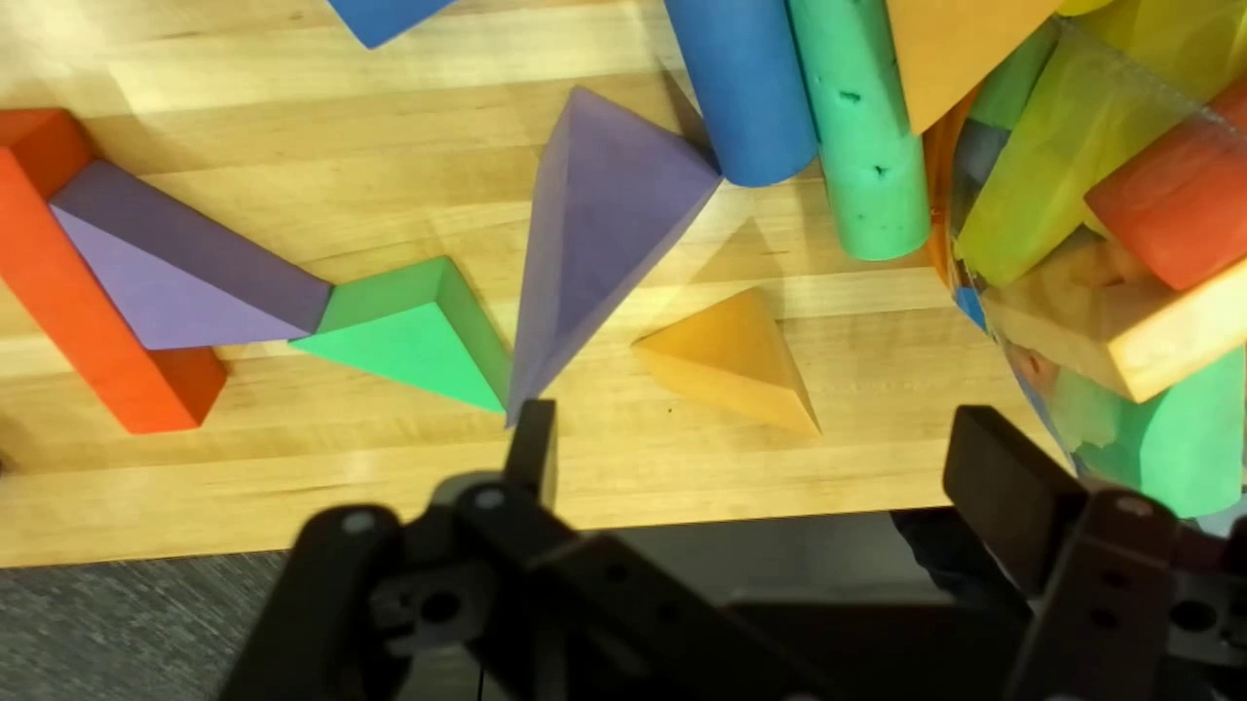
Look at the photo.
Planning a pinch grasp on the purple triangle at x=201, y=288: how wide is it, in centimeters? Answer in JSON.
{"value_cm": 6}
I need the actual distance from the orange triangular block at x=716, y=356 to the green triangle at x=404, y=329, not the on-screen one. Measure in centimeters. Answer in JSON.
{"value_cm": 14}
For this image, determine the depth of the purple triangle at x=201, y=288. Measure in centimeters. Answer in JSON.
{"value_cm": 29}
